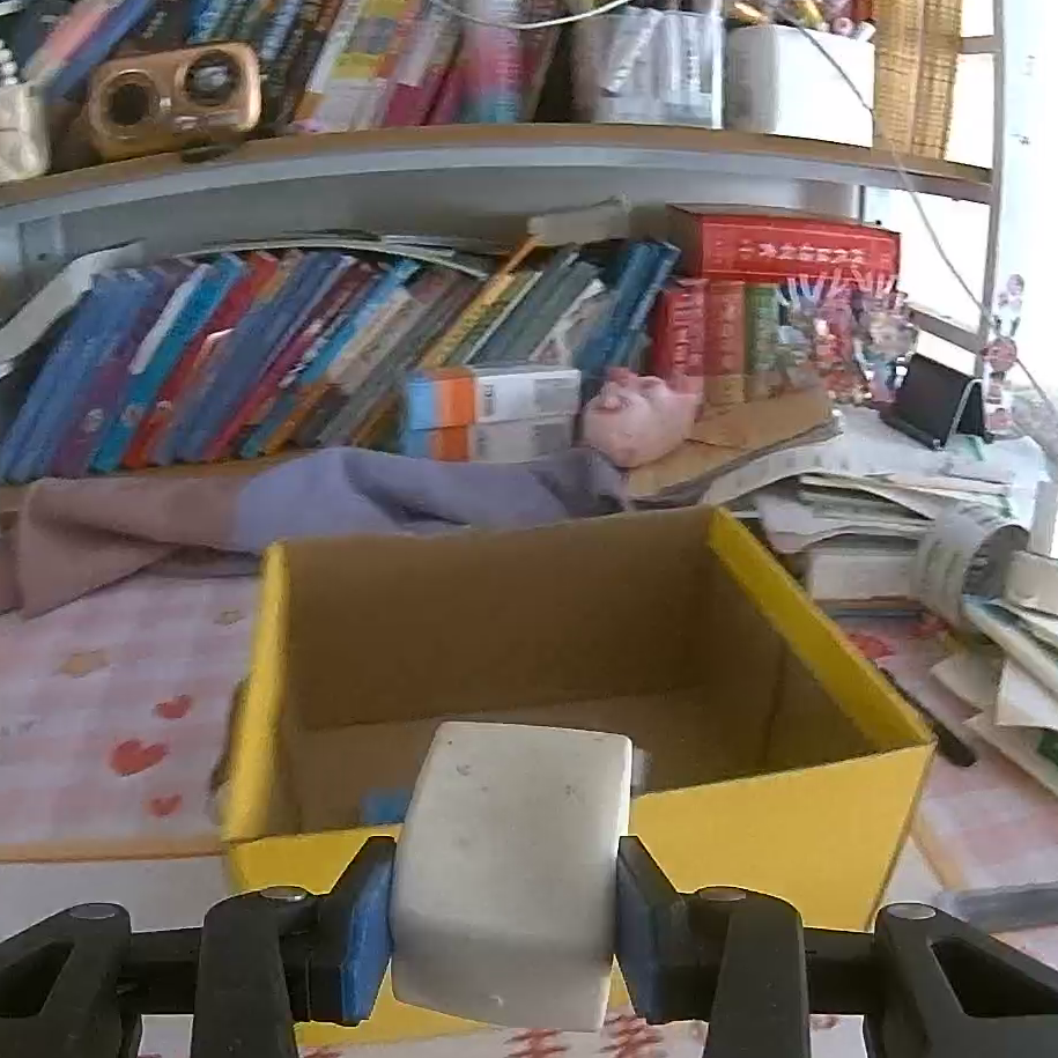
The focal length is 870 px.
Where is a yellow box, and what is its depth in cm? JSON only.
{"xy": [664, 629], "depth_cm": 48.2}
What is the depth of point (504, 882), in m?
0.126
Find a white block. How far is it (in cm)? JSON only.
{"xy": [503, 895], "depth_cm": 12.5}
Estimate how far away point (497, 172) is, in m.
0.813
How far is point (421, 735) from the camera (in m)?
0.479
